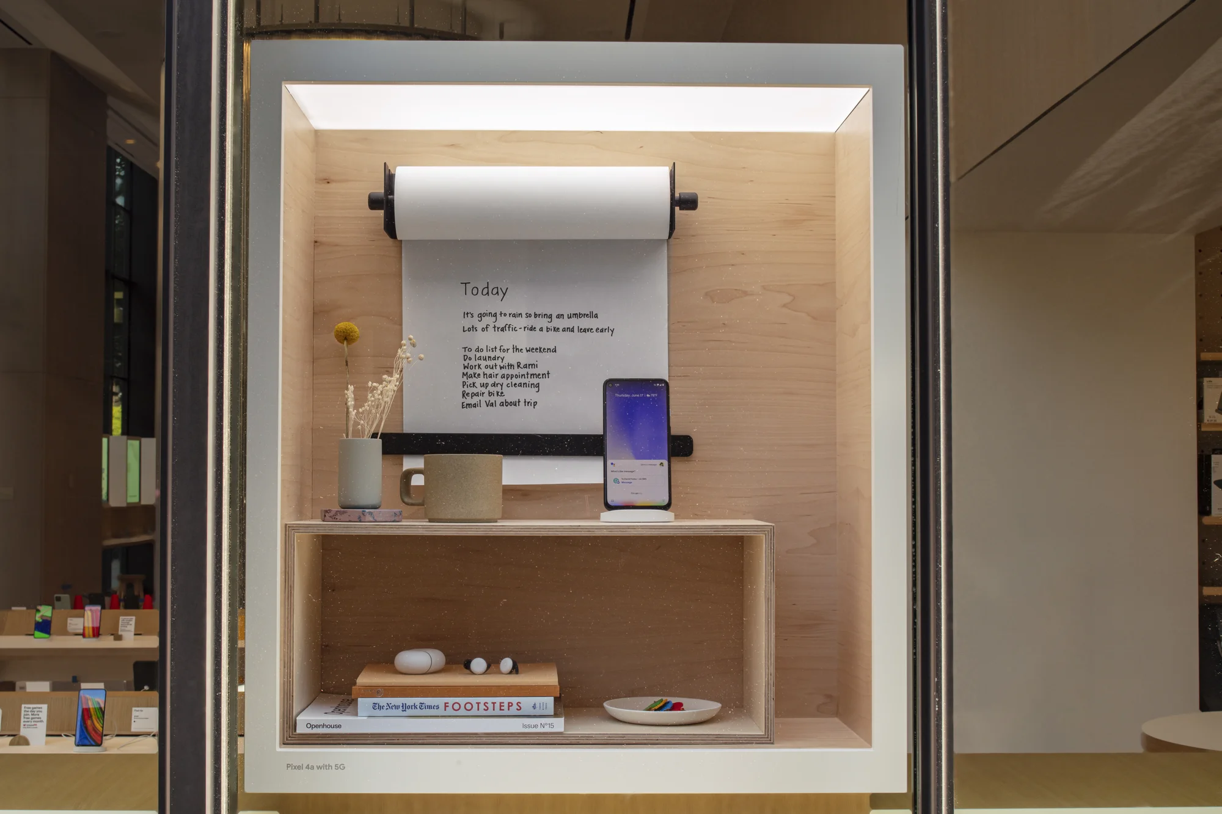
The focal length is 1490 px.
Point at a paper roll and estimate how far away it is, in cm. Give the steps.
Location: (531, 203)
Edge pixels: (395, 203), (671, 203)
Apparent span = 671 - 395 = 276 px
Actual span ≈ 33.0 cm
Distance = focal length × actual span / apparent span = 1490 × 33.0 / 276 = 178.2 cm
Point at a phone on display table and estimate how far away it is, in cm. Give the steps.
Location: (635, 444)
Edge pixels: (635, 379), (636, 507)
Apparent span = √((636 - 635)² + (507 - 379)²) = 128 px
Actual span ≈ 15.5 cm
Distance = focal length × actual span / apparent span = 1490 × 15.5 / 128 = 180.4 cm
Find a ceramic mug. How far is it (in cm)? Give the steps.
Location: (456, 488)
Edge pixels: (398, 485), (500, 490)
Apparent span = √((500 - 398)² + (490 - 485)²) = 102 px
Actual span ≈ 11.5 cm
Distance = focal length × actual span / apparent span = 1490 × 11.5 / 102 = 168.0 cm
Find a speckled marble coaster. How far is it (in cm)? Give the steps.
Location: (362, 515)
Edge pixels: (322, 515), (402, 515)
Apparent span = 402 - 322 = 80 px
Actual span ≈ 8.9 cm
Distance = focal length × actual span / apparent span = 1490 × 8.9 / 80 = 165.8 cm
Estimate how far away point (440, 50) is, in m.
1.677
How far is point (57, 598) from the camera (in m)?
1.680
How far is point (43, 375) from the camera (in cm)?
169.5
